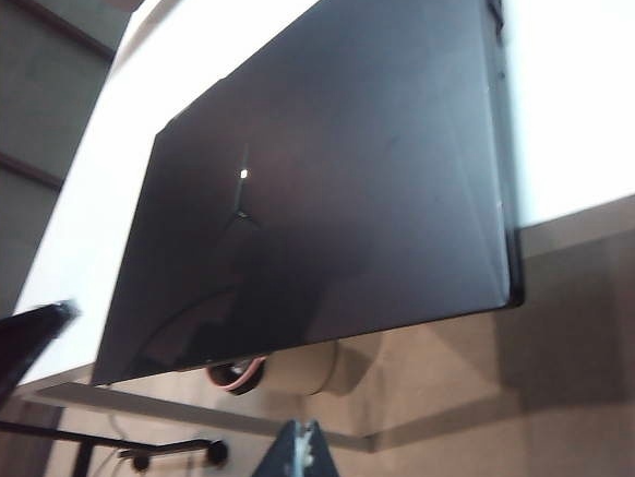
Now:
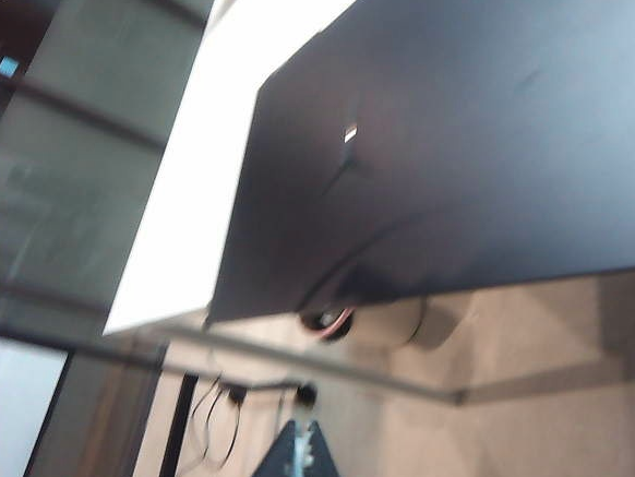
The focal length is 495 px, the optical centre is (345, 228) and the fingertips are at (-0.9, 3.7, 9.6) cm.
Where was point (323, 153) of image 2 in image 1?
[218, 198]
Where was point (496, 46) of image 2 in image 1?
[371, 107]
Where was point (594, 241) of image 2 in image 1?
[442, 289]
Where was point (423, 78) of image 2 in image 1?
[310, 130]
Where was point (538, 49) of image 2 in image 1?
[403, 113]
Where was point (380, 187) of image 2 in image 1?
[268, 234]
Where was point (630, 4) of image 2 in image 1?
[475, 79]
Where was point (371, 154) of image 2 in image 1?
[261, 202]
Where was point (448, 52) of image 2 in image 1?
[332, 109]
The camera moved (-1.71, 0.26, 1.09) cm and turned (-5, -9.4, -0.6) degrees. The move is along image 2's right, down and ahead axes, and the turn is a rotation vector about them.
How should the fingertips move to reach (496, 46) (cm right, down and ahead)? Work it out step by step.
Same point in image 1: (371, 107)
Lens distortion: small
With the camera's turn undone = (371, 107) rotated by (5, 9.4, 0.6) degrees = (457, 57)
Disparity in x = 457 - 496 = -39 px
Pixels from centre = 457 - 345 = 112 px
Depth = (focal length * move right - pixels from centre * move ahead) / disparity = (495 * (-1.71) - 112 * 1.09) / (-39) = (-846.45 - 122.08) / (-39) = -968.53 / (-39) = 24.8 cm
Right of the camera = (x - centre x) * depth / focal length = (496 - 345) * 24.8 / 495 = 7.6 cm
Down from the camera = (y - centre y) * depth / focal length = (46 - 228) * 24.8 / 495 = -9.1 cm
From the fingertips = (right, down, depth) - fingertips = (7.6, -9.1, 24.8) - (-0.9, 3.7, 9.6) = (8.5, -12.8, 15.2) cm
Between the fingers? no
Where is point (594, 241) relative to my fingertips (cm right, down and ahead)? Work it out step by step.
Same point in image 1: (442, 289)
Lens distortion: small
With the camera's turn undone = (442, 289) rotated by (5, 9.4, 0.6) degrees = (528, 249)
Disparity in x = 528 - 594 = -66 px
Pixels from centre = 528 - 345 = 183 px
Depth = (focal length * move right - pixels from centre * move ahead) / disparity = (495 * (-1.71) - 183 * 1.09) / (-66) = (-846.45 - 199.47) / (-66) = -1045.92 / (-66) = 15.8 cm
Right of the camera = (x - centre x) * depth / focal length = (594 - 345) * 15.8 / 495 = 7.9 cm
Down from the camera = (y - centre y) * depth / focal length = (241 - 228) * 15.8 / 495 = 0.4 cm
From the fingertips = (right, down, depth) - fingertips = (7.9, 0.4, 15.8) - (-0.9, 3.7, 9.6) = (8.8, -3.3, 6.2) cm
Between the fingers? no
